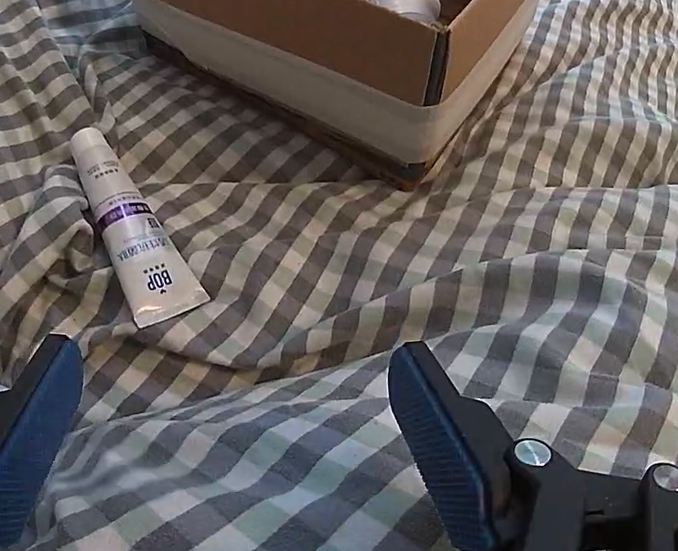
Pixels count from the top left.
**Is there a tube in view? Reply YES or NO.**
YES

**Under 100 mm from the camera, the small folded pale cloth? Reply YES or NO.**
no small folded pale cloth in this image

